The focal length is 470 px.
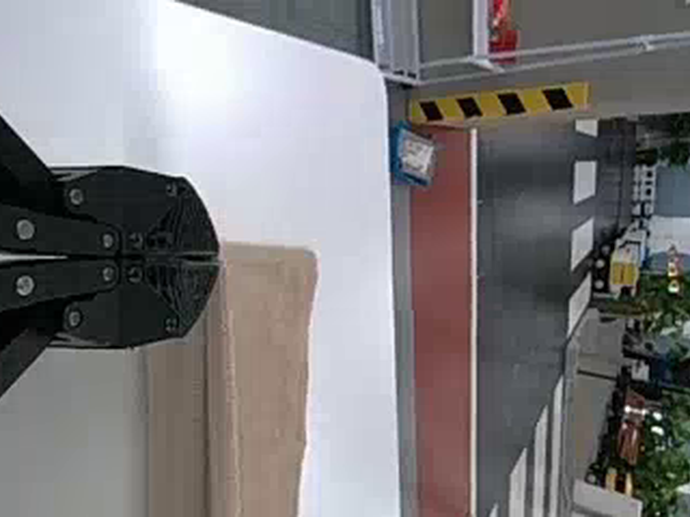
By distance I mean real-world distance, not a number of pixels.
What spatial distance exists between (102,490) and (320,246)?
0.896ft

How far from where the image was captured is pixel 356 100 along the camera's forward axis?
524mm

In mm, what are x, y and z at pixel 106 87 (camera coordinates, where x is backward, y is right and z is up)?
(-311, -155, 112)

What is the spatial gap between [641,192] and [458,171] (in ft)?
41.688

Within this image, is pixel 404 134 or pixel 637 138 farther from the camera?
pixel 637 138

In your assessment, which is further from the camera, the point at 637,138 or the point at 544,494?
the point at 637,138

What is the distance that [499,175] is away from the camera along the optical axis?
347.6cm

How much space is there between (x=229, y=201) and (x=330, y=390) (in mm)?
246

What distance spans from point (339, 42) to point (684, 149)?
13973 mm

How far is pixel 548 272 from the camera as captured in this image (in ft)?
16.630

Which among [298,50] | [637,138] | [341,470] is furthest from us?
[637,138]

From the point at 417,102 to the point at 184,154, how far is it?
200.3 cm

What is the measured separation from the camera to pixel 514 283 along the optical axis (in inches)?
156.55

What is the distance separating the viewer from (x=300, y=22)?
5.271 ft

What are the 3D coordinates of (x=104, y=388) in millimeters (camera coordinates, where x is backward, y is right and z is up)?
(-328, -164, -89)

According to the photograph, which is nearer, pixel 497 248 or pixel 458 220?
pixel 458 220

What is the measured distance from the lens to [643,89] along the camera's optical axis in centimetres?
165.6

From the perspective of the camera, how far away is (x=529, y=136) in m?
4.135

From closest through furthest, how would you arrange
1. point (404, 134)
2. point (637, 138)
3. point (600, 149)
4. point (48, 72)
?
point (48, 72) < point (404, 134) < point (600, 149) < point (637, 138)

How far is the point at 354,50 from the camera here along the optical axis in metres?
1.869

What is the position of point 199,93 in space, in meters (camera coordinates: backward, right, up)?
(-0.364, -0.111, 0.127)

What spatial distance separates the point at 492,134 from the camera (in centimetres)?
329.8

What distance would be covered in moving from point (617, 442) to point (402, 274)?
10010mm
